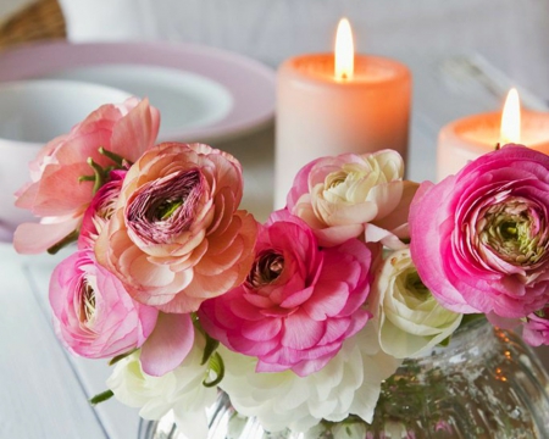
### what is distance of the peach ranunculus flower at x=179, y=228 to the camera
51.5 cm

### Would the green flower center at x=513, y=232 make it through a 6 cm-wide passage?
yes

### Is the breadth of the peach ranunculus flower at x=179, y=228 smaller than 3 cm?
no

### Need to know the nearer one: the white ranunculus flower at x=311, y=389 or the lit candle flame at x=344, y=51.
the white ranunculus flower

### What's the minimum gripper opening that fits around the glowing candle at x=338, y=107?
6.5 cm

### Measure the width of the lit candle flame at x=344, y=51 from the image.
1.1 cm

### What length does the lit candle flame at x=344, y=51 have?
3.4 cm

